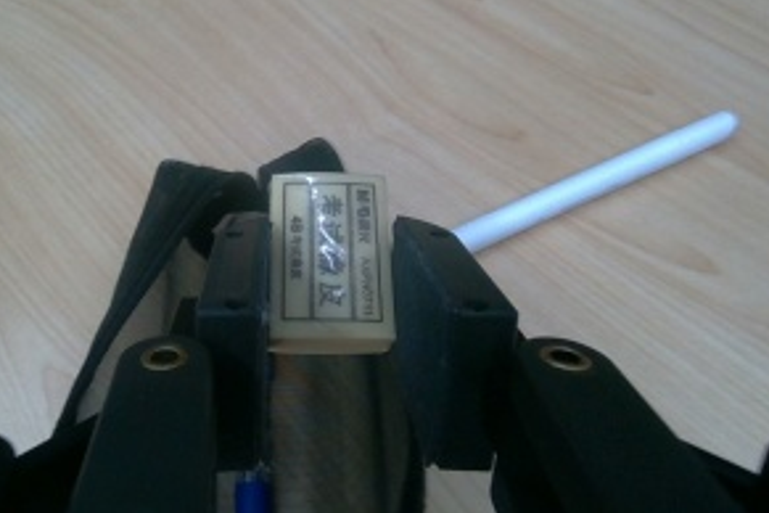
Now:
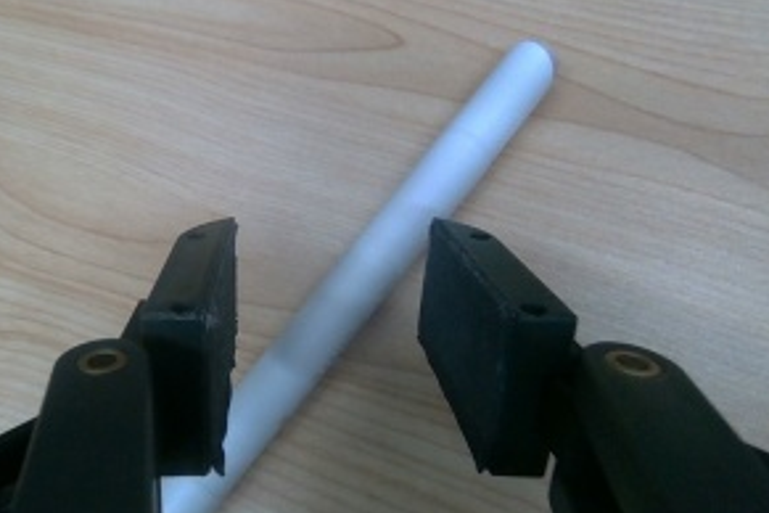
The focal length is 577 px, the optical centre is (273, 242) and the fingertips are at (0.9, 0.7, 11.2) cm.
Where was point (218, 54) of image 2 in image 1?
[546, 62]
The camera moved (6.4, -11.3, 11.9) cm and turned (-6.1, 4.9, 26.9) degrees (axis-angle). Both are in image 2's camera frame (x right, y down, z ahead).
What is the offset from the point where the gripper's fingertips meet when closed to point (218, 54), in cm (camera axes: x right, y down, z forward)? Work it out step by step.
Match in image 1: (546, 62)
Lens distortion: small
Corrected for the turn = (546, 62) rotated by (6.1, -4.9, -26.9) degrees = (376, -96)
Disparity in x = 376 - 218 = 158 px
Pixels from centre = 376 - 273 = 103 px
Depth = (focal length × move right - pixels from centre × move ahead) / disparity = (577 × 6.4 - 103 × 11.9) / 158 = (3692.8 - 1225.7) / 158 = 2467.1 / 158 = 15.6 cm
Right of the camera = (x - centre x) × depth / focal length = (218 - 273) × 15.6 / 577 = -1.5 cm
Down from the camera = (y - centre y) × depth / focal length = (54 - 242) × 15.6 / 577 = -5.1 cm
From the fingertips = (right, down, depth) - fingertips = (-1.5, -5.1, 15.6) - (0.9, 0.7, 11.2) = (-2.4, -5.8, 4.4) cm
Between the fingers? no
